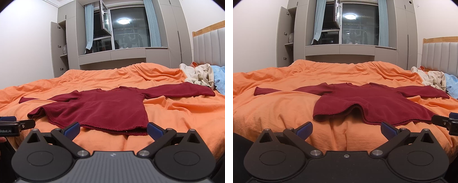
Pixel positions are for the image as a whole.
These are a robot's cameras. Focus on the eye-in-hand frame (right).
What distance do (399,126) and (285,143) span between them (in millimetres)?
215

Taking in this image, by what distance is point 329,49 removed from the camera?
183.9 cm

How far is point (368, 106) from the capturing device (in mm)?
262

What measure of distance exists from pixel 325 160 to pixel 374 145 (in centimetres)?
13.7

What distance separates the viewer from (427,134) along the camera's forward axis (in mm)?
75

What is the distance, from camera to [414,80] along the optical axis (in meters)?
0.892

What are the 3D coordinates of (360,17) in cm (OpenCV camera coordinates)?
(35.5, -219.8, 228.1)

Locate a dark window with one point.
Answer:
(359,28)

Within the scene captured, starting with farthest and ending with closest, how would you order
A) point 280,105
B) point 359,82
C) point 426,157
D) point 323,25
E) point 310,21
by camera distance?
point 323,25 > point 310,21 > point 359,82 > point 280,105 > point 426,157

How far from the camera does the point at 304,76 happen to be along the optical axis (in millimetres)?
943

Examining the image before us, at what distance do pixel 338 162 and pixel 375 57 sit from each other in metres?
2.075

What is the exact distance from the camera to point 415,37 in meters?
1.654

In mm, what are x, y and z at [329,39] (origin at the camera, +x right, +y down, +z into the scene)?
(-477, -1533, 2444)

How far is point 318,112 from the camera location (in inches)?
8.55

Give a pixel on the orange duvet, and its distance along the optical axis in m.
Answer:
(275, 110), 0.208 m

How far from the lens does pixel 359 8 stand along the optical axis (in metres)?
2.127

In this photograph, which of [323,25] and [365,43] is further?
[365,43]

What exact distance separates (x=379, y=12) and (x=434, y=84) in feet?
7.696

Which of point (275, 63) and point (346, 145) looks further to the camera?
point (275, 63)
